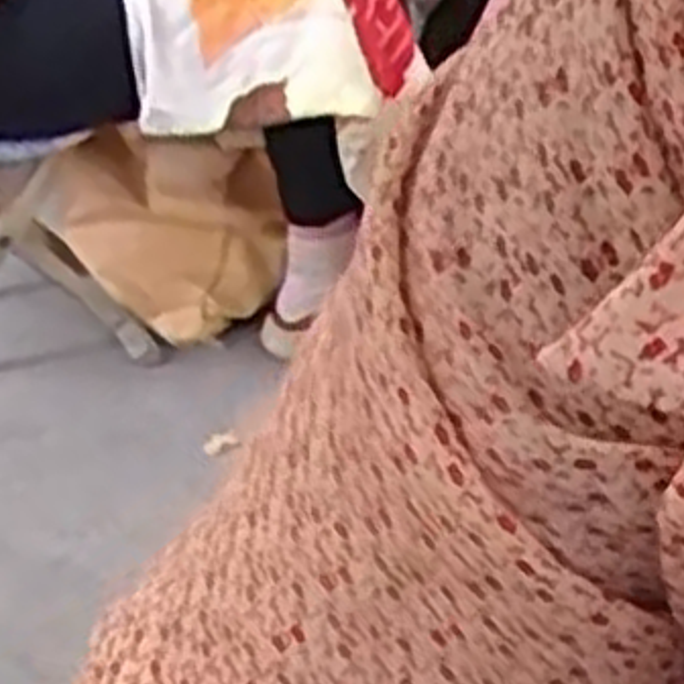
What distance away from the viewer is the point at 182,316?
173.6 cm

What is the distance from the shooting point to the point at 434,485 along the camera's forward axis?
244 millimetres

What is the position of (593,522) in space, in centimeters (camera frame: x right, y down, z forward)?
(4.3, 3.1, 24.3)

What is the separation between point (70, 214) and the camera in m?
1.711

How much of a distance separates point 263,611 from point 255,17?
1.235 meters

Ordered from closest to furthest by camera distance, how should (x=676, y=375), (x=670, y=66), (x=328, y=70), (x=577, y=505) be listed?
1. (x=676, y=375)
2. (x=670, y=66)
3. (x=577, y=505)
4. (x=328, y=70)

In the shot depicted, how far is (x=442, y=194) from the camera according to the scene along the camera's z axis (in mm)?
250

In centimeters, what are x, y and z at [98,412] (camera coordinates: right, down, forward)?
(-26.3, 7.8, 161.2)

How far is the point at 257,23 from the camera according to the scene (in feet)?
4.817

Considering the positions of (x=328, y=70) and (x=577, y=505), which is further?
(x=328, y=70)

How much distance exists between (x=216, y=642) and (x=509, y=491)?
79mm

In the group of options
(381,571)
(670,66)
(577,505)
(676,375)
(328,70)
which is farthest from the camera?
(328,70)

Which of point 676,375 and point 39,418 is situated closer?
point 676,375

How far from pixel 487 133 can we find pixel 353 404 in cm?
5.3

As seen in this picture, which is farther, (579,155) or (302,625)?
(302,625)

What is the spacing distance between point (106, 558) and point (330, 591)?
3.679 feet

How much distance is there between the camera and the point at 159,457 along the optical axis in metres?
1.512

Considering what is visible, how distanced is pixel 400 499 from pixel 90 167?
1.416 meters

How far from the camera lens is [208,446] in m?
1.542

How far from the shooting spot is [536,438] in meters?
0.234

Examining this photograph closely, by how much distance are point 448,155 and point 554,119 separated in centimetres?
2.8

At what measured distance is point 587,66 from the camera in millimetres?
223

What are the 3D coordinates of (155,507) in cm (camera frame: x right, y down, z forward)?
(-18.3, 16.4, 144.4)
